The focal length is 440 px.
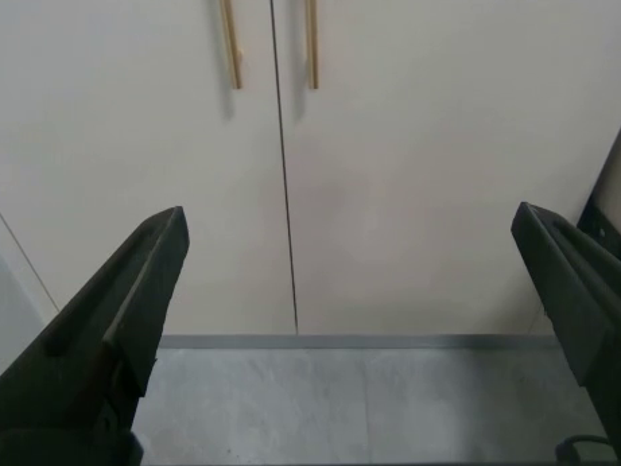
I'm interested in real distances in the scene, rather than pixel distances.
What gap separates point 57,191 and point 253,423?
473 millimetres

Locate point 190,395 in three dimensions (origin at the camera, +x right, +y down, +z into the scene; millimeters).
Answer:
(-216, 289, 782)

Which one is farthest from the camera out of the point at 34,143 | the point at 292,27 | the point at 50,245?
the point at 50,245

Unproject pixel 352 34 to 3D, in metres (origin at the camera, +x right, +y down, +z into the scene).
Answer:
(0.041, -0.201, 0.446)

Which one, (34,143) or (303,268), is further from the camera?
(303,268)

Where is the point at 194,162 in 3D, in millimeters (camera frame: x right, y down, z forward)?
(-142, -86, 540)

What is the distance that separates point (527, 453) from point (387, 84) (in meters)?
0.616

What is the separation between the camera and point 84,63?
0.467 metres

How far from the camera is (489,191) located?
0.566 metres

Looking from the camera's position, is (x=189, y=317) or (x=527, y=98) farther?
(x=189, y=317)

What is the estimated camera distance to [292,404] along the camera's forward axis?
766mm

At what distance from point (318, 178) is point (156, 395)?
0.511m

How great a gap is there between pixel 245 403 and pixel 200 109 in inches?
20.30

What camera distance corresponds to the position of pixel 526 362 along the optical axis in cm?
81.3

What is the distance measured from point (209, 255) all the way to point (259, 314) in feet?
0.471

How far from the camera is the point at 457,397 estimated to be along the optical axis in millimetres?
765

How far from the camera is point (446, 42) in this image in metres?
0.451

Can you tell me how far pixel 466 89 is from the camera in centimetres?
48.2

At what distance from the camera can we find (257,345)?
85.0 cm

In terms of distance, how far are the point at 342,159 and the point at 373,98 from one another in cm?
8.2

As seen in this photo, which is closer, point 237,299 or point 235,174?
point 235,174

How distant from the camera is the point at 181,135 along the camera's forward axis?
518mm

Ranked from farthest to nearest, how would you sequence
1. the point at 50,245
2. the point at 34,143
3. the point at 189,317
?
1. the point at 189,317
2. the point at 50,245
3. the point at 34,143
